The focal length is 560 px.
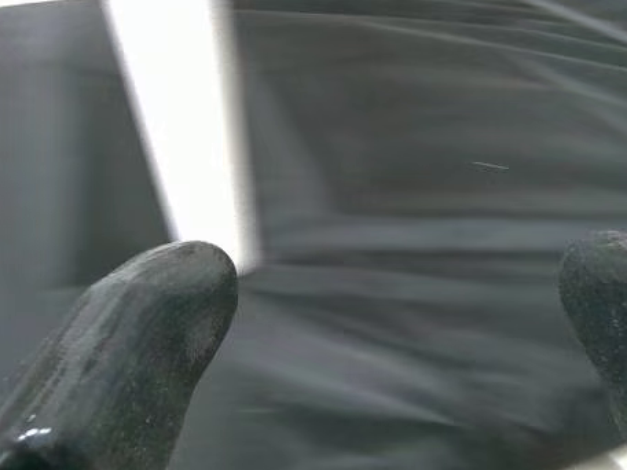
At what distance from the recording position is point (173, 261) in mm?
86

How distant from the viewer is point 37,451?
0.184ft

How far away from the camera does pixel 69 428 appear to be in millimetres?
58

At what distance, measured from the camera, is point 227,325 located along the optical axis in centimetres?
10.3

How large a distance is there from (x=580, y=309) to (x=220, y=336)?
0.063m

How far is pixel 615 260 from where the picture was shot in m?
0.083

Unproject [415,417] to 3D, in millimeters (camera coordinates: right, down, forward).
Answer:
(34, 61, 186)

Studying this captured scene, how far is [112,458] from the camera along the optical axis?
0.062 m

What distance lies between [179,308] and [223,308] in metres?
0.019

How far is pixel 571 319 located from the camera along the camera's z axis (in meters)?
0.097

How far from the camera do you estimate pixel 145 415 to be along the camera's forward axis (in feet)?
0.227

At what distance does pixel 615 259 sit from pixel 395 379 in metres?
0.122

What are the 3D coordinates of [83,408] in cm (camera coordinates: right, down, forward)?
(-2.4, 1.8, 6.0)

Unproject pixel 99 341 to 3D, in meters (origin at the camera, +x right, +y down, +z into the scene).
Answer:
(-0.025, 0.012, 0.066)

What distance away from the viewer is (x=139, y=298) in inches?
2.90
